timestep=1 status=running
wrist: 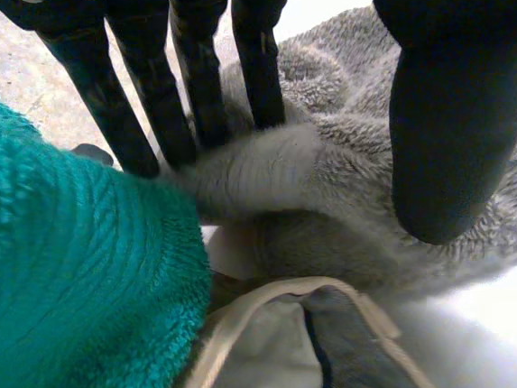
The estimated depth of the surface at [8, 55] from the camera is 47.3 centimeters.
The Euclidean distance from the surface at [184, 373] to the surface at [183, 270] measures 2.9 centimeters.
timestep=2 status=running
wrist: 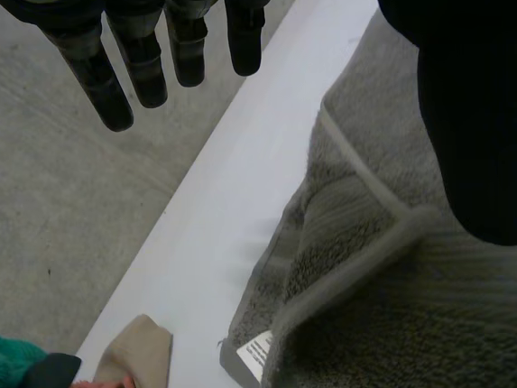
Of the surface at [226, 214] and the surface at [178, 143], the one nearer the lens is the surface at [226, 214].
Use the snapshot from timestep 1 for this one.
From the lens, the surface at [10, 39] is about 47.3 centimeters away.
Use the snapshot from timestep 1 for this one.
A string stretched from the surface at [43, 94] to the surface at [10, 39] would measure 7.4 centimeters.
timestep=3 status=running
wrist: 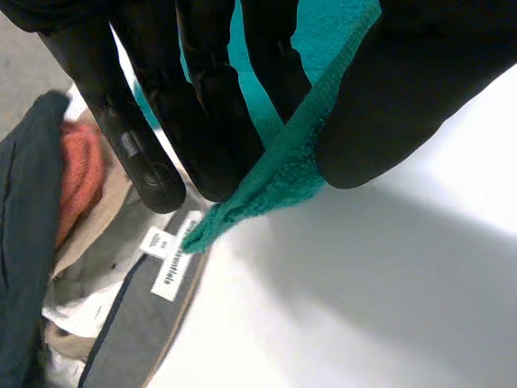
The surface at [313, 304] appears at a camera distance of 19.5 centimeters.
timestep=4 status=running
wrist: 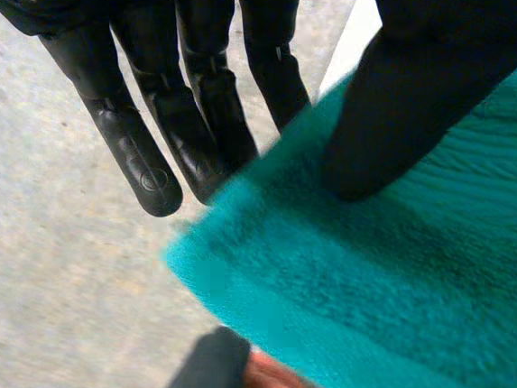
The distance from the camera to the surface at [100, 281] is 50.0 centimeters.
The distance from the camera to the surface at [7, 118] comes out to 47.1 centimeters.
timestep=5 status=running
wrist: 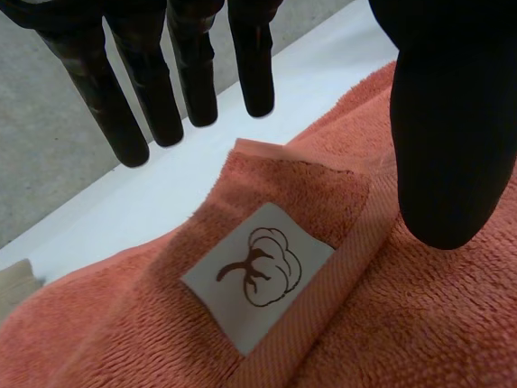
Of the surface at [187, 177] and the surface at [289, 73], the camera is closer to the surface at [187, 177].
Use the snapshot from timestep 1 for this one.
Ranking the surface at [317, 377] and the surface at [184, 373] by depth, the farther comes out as the surface at [317, 377].
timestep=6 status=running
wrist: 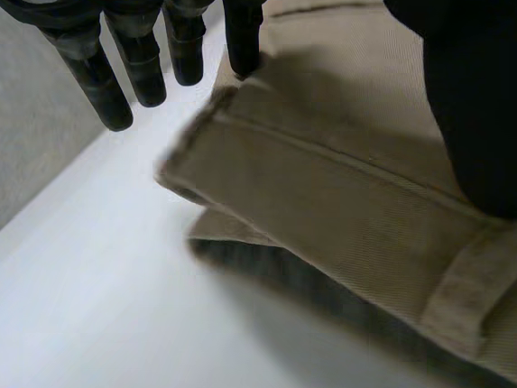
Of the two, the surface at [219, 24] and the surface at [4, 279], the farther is the surface at [219, 24].
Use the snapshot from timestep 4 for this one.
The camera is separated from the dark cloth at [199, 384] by 14.5 centimeters.
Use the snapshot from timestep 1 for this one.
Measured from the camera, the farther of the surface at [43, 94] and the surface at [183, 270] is the surface at [43, 94].
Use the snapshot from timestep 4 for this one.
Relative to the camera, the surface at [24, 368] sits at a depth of 47.7 centimeters.
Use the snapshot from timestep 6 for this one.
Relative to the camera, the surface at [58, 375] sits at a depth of 20.1 centimeters.
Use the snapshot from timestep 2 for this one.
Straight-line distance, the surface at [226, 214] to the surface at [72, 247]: 31.3 centimeters.
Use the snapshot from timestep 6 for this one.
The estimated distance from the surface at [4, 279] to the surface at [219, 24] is 53.9 centimeters.
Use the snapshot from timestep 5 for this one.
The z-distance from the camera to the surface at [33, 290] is 27.4 centimeters.
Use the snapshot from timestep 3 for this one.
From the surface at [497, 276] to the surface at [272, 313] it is 11.6 centimeters.
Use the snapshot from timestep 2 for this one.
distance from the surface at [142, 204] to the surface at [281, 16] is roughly 51.0 centimeters
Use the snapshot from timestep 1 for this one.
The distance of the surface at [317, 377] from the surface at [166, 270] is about 6.7 centimeters.
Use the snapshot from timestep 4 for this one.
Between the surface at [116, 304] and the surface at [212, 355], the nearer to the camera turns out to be the surface at [212, 355].
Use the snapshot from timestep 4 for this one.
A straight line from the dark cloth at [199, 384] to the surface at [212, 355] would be 1.2 centimeters long.
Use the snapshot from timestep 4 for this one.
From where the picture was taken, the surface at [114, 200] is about 50.4 centimeters away.
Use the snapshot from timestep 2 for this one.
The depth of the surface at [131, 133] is 60.4 centimeters.
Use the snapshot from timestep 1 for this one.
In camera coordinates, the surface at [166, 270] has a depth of 9.9 centimeters.
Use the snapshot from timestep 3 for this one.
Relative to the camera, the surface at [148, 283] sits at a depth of 24.6 centimeters.
